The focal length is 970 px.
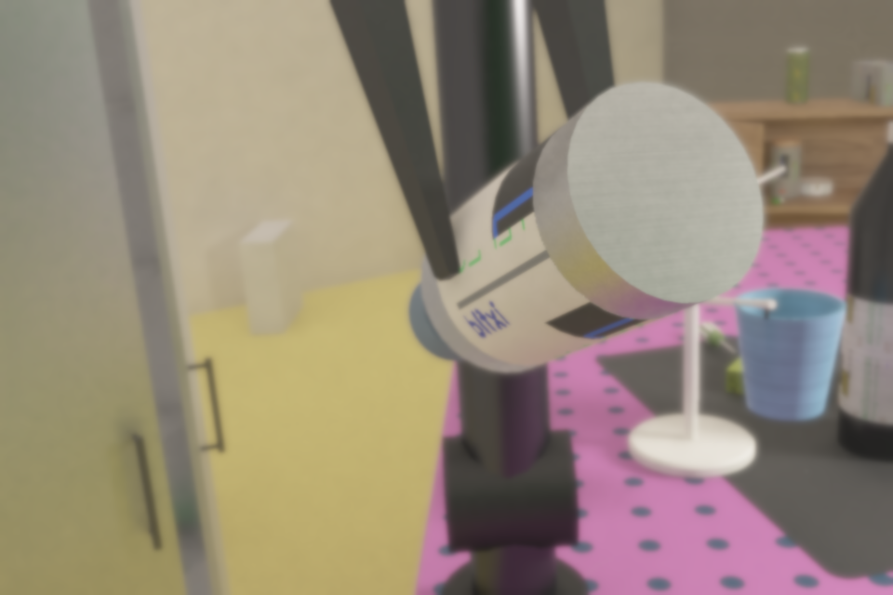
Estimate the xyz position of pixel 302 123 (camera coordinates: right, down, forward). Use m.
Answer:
(-0.640, -0.777, 4.333)

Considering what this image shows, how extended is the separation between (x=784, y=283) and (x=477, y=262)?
4.387 ft

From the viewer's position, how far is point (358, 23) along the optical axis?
0.823 ft

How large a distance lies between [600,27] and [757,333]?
56.3cm

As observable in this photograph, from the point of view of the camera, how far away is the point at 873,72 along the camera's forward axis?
2310mm

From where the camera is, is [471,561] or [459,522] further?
[471,561]

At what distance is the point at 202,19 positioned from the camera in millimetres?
4027

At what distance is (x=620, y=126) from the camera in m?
0.206

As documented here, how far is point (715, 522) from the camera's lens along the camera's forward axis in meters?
0.834

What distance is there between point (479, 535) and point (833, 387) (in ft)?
1.987

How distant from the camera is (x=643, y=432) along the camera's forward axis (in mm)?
978

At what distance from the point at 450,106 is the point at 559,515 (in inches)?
10.77

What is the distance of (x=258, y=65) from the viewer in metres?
4.181

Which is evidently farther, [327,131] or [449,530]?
[327,131]

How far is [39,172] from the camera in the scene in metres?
1.066

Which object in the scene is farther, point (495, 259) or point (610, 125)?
point (495, 259)

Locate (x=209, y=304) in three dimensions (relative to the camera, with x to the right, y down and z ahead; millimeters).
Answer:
(-1050, 31, 4317)
